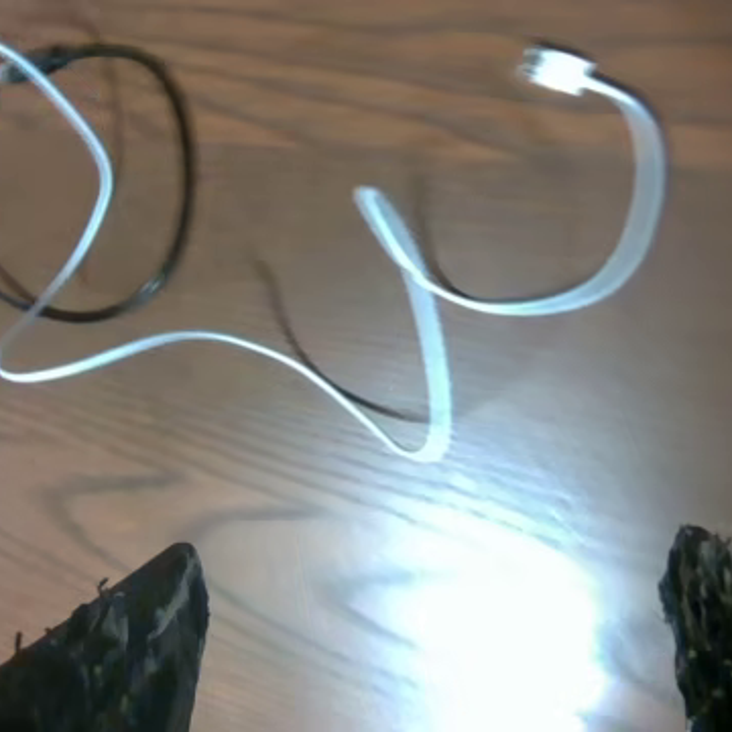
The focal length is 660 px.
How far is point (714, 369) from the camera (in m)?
0.265
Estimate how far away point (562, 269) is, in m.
0.279
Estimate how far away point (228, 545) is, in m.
0.361
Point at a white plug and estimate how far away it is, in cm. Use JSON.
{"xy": [558, 70], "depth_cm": 26.7}
